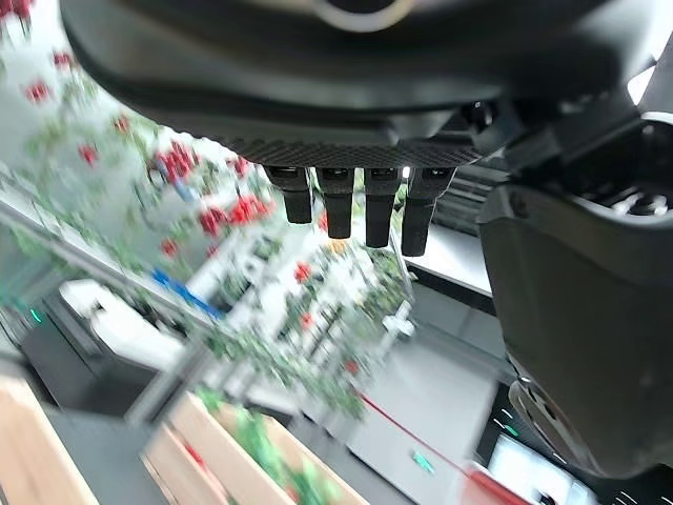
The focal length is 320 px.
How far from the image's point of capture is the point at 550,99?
0.167 feet

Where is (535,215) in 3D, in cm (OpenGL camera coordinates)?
(3.4, 0.9, -6.0)

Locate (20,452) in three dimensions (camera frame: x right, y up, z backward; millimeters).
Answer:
(-343, -196, -319)

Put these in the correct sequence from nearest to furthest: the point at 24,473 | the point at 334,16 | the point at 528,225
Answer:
the point at 334,16 → the point at 528,225 → the point at 24,473

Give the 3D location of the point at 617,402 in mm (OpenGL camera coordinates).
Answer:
(65, -34, -78)

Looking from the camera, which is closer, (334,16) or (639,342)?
(334,16)

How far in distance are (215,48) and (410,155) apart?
0.144ft

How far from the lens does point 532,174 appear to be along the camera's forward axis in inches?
2.38

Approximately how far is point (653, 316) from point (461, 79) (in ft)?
0.191

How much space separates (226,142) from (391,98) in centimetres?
3.4

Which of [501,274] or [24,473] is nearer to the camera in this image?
[501,274]

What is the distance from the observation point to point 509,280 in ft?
0.236

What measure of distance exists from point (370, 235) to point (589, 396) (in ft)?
0.403

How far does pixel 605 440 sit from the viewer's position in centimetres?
8.6

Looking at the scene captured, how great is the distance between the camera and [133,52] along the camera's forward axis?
44 mm

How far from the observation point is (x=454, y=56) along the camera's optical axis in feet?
0.144

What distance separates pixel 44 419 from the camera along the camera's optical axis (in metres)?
0.342

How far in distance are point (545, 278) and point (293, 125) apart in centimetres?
5.6

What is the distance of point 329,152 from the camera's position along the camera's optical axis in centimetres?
7.2

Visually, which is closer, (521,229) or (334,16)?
(334,16)

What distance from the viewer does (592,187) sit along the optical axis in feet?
0.189

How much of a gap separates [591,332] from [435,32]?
61 mm

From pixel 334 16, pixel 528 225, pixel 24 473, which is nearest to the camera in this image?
pixel 334 16
